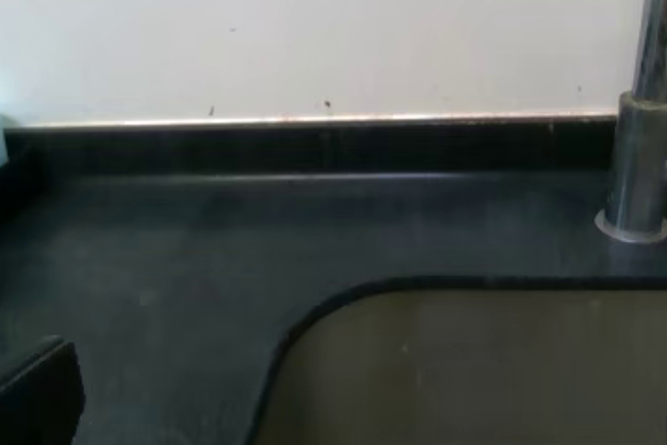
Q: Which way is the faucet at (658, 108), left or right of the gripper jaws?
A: right
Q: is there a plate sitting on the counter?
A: no, there's no plate on the counter.
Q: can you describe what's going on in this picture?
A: it's a close view of a dark countertop with a sink basin cut into it and a metal post, likely the base of a faucet, standing on the right. behind it is a pale wall with a few small dark marks. a black object pokes in at the lower left, probably part of the gripper.
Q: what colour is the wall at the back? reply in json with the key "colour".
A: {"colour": "white"}
